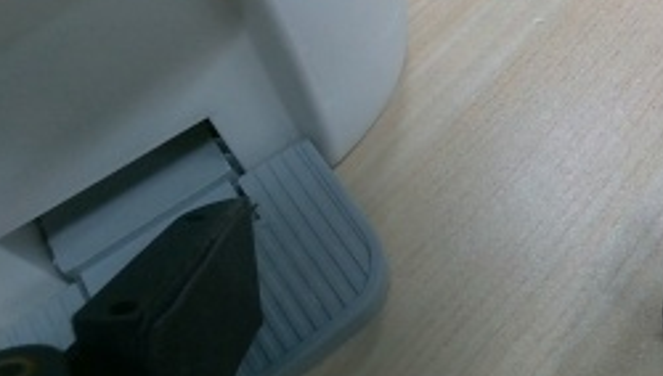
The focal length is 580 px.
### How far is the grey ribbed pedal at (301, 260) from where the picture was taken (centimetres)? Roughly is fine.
11 centimeters

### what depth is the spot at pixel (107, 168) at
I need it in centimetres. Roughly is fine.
11 centimeters

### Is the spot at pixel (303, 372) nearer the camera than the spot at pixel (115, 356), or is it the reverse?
the spot at pixel (115, 356)

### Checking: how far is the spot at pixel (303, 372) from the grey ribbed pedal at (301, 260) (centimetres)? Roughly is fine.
2 centimeters

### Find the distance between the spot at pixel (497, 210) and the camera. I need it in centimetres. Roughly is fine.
12 centimeters

